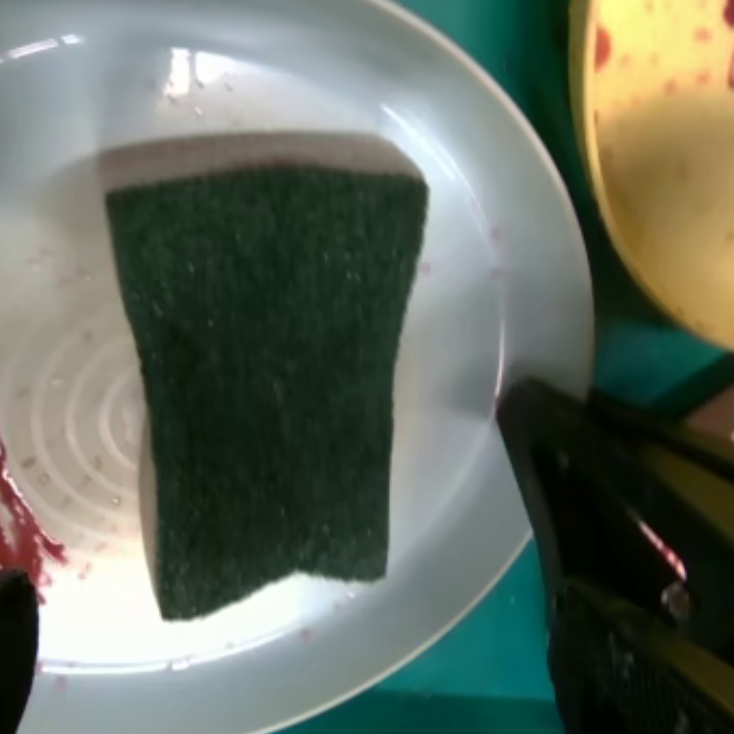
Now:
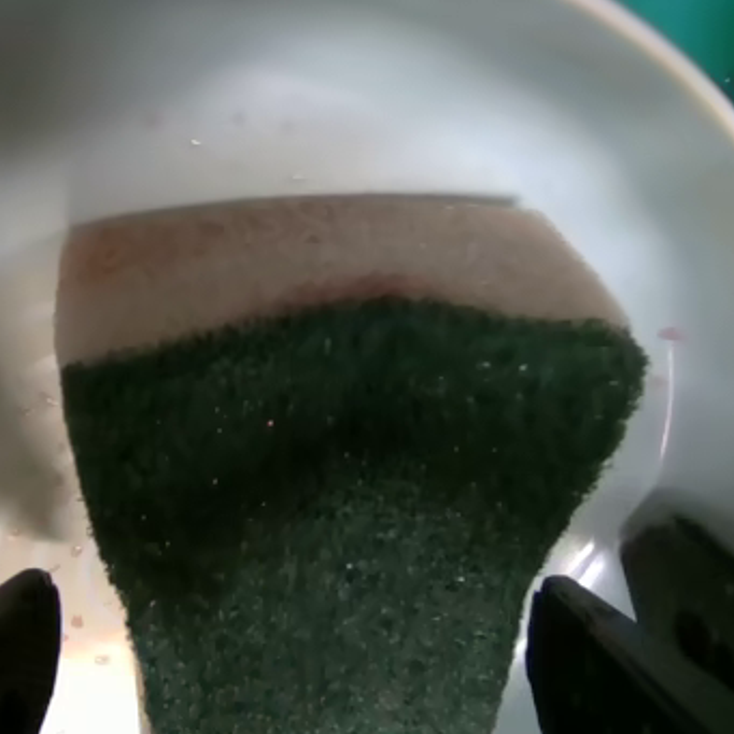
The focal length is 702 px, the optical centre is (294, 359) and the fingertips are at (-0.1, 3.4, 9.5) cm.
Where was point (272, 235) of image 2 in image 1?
[221, 144]
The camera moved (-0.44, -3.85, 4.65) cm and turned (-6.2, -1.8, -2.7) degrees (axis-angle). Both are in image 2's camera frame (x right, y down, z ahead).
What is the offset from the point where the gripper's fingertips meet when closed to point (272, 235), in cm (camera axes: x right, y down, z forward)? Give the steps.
In image 1: (221, 144)
Lens distortion: small
Without the rotation = (221, 144) rotated by (6.2, 1.8, 2.7) degrees = (253, 56)
Shift in y = 56 - 235 = -179 px
Pixels from centre = 56 - 359 = -303 px
Depth = (focal length * move down - pixels from centre * move ahead) / shift = (702 * (-3.85) - (-303) * 4.65) / (-179) = (-2702.7 - (-1408.95)) / (-179) = -1293.75 / (-179) = 7.2 cm
Right of the camera = (x - centre x) * depth / focal length = (272 - 294) * 7.2 / 702 = -0.2 cm
Down from the camera = (y - centre y) * depth / focal length = (235 - 359) * 7.2 / 702 = -1.3 cm
From the fingertips = (right, down, depth) - fingertips = (-0.2, -1.3, 7.2) - (-0.1, 3.4, 9.5) = (-0.1, -4.7, -2.3) cm
Would the fingertips close on that exact spot? no
